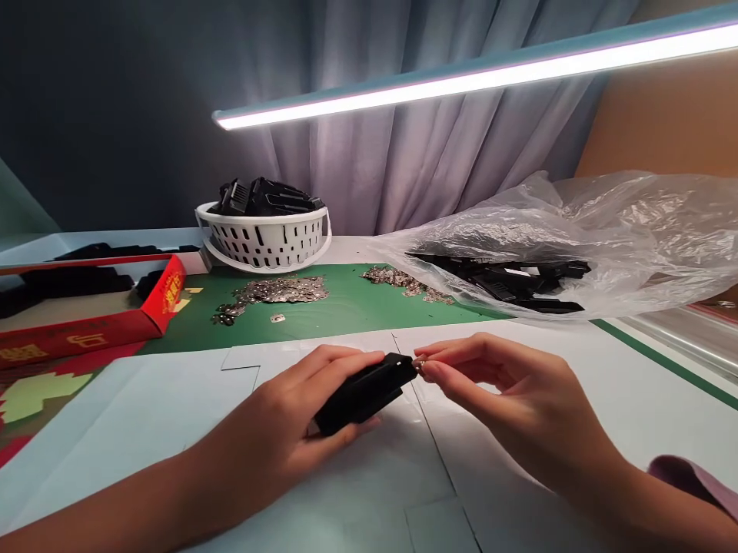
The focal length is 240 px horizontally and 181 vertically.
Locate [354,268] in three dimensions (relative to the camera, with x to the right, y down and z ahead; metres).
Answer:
(-0.024, -0.018, 0.403)

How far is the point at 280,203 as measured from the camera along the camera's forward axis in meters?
0.308

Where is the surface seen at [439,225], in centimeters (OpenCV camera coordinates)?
(11.2, -10.7, 37.3)

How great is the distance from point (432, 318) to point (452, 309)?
35 millimetres

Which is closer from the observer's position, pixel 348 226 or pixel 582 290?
pixel 582 290

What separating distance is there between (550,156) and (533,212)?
0.999 feet

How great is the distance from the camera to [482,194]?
50.8 cm

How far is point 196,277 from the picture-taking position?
1.207 ft

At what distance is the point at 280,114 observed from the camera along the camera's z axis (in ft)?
0.808

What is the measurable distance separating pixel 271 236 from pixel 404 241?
7.79 inches

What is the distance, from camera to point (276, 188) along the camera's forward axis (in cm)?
31.7

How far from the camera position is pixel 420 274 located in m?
0.341

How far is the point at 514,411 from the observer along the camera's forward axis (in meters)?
0.106

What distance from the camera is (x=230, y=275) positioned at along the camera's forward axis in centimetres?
37.9

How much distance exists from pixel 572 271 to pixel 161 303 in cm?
48.1

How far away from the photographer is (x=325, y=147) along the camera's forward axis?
40.4 centimetres

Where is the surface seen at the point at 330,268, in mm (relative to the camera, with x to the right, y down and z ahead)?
(-63, -18, 400)

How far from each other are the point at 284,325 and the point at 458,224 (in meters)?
0.295

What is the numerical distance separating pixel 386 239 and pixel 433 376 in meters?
0.304
